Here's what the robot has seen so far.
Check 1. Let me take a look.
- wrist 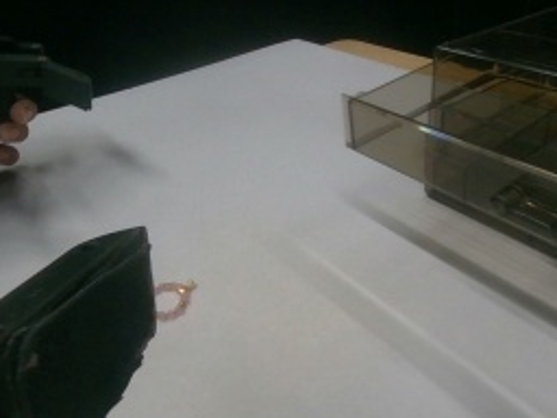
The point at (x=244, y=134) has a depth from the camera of 17.6 in.
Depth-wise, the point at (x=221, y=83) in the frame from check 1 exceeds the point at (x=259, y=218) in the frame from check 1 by 9.4 in.
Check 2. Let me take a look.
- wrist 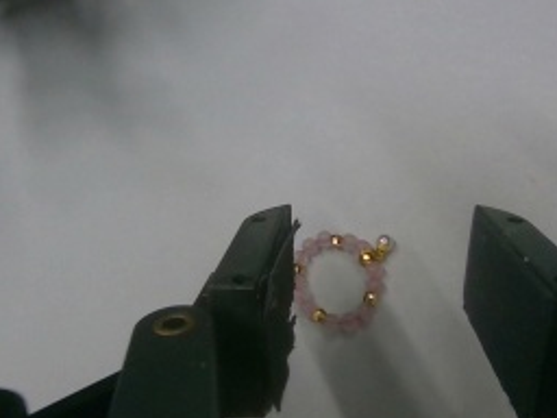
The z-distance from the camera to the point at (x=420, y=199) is 5.3 in.
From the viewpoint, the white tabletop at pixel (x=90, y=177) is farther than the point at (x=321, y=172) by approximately 1.0 in.
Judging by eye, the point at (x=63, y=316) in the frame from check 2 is 5.7 in from the camera.
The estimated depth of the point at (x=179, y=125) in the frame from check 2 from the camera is 6.9 in.
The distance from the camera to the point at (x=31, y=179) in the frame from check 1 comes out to 16.6 in.
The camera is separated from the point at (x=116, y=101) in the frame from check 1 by 22.1 in.
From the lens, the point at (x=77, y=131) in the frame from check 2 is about 7.4 in away.
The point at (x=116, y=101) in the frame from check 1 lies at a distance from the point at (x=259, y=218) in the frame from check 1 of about 12.3 in.
